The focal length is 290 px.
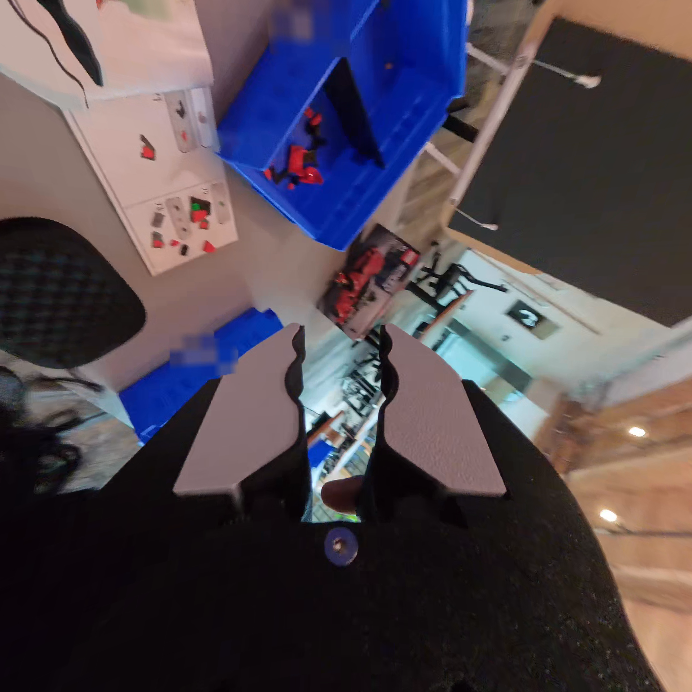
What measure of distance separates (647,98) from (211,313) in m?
0.662

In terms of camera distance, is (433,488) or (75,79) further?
(75,79)

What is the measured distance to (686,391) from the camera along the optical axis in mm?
3457

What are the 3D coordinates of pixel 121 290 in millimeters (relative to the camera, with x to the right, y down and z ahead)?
(-262, -65, 339)

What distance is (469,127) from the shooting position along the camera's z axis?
1765mm

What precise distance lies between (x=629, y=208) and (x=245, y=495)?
62.1 cm

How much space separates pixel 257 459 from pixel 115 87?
336 mm

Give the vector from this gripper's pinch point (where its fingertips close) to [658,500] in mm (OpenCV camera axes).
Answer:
(3100, 1538, 2736)

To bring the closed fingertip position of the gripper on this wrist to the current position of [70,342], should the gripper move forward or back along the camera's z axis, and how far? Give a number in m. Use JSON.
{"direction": "forward", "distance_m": 0.190}

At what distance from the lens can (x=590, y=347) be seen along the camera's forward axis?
4.489m

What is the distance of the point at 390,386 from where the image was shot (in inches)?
3.82

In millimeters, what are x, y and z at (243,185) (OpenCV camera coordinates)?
(-135, -211, 382)

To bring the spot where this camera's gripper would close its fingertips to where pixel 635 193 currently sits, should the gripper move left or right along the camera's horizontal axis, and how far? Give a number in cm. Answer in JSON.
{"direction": "right", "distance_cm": 41.5}

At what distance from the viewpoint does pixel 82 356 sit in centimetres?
35.6

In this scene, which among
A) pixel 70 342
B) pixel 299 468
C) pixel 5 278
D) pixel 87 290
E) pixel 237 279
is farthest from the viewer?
pixel 237 279

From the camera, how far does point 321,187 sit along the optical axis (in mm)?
474

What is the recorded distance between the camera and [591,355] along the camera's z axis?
453.0 cm

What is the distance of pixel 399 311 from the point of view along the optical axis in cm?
431.4

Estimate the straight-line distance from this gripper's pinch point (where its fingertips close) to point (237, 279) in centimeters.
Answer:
40.5

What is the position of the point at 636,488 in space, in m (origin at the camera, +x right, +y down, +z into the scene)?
(3.192, 1.571, 3.193)

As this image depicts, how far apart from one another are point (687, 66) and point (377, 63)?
0.352m

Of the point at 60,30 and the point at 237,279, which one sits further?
the point at 237,279

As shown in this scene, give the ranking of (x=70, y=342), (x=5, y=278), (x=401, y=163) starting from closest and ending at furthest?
(x=5, y=278) < (x=70, y=342) < (x=401, y=163)

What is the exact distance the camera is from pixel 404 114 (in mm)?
436

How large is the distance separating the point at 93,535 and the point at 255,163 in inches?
12.10

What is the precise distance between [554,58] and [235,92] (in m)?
0.392

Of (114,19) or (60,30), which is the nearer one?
(60,30)
